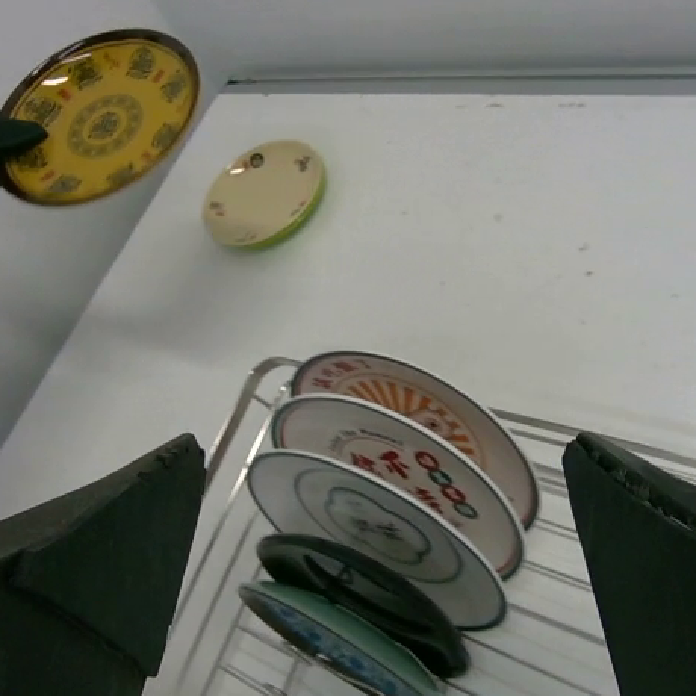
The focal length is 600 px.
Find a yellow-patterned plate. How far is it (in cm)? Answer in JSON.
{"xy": [112, 99], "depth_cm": 40.2}
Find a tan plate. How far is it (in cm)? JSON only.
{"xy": [264, 197], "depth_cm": 68.3}
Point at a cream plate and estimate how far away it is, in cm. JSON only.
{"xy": [354, 431], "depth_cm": 36.0}
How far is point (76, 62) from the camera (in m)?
0.40
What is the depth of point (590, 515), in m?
0.13
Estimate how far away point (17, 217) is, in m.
0.70
